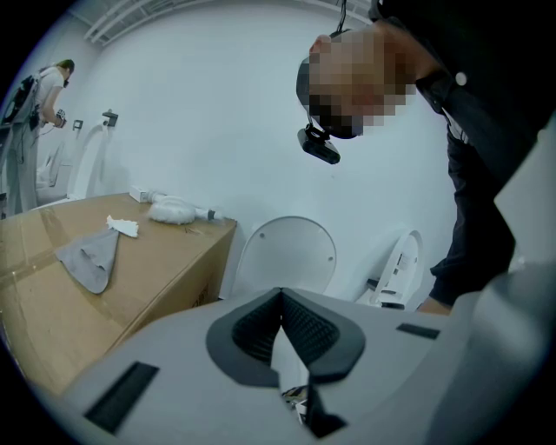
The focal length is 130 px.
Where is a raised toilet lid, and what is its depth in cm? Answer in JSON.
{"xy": [285, 255], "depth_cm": 45.8}
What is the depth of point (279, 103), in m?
0.519
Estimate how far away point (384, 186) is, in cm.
63.4
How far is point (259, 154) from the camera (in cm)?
57.5
